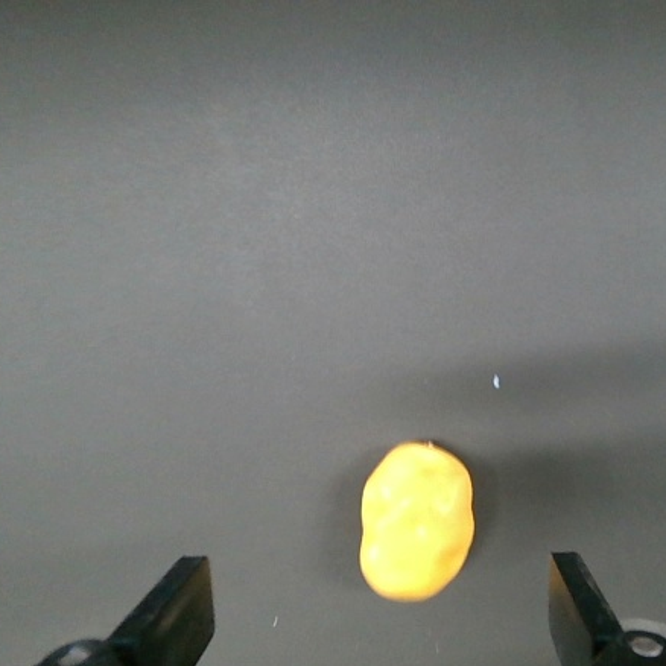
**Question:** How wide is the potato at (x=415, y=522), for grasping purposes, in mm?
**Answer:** 67 millimetres.

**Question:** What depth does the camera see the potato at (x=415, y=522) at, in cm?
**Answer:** 33.4 centimetres.

